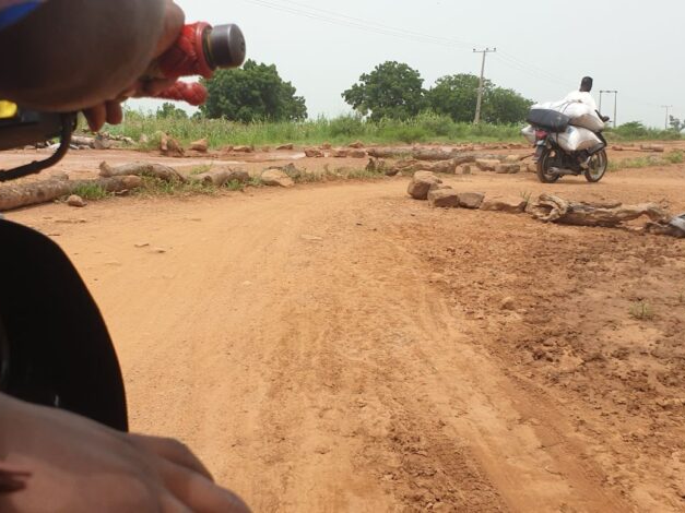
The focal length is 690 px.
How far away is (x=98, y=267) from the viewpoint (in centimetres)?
466

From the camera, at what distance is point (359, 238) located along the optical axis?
5812mm

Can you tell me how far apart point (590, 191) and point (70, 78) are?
9733 mm

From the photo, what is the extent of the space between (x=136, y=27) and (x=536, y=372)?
2949mm

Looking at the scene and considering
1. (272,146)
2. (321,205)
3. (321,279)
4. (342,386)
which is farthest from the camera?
(272,146)

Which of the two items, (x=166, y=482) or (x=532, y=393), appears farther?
(x=532, y=393)

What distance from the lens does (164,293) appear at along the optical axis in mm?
4253

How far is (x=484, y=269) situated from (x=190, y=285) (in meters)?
2.12

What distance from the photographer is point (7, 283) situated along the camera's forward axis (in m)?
1.38

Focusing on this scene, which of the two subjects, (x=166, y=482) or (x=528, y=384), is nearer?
(x=166, y=482)

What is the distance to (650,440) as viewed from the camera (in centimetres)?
277

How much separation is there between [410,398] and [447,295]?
4.95 ft

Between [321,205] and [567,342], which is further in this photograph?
[321,205]

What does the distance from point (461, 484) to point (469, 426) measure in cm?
42

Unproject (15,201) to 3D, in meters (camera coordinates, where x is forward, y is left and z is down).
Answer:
(6.35, 3.06, -0.52)

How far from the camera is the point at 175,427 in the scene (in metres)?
2.73

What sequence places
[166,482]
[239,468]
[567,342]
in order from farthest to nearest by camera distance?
[567,342], [239,468], [166,482]

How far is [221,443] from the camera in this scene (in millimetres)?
2633

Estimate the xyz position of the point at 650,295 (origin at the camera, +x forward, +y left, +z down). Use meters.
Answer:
(4.47, -1.97, 0.25)

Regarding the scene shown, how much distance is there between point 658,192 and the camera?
9862 millimetres

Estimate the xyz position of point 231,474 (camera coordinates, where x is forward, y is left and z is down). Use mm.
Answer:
(2444, 398, 778)

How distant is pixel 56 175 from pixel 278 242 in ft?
13.0

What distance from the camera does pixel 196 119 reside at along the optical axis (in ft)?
74.7
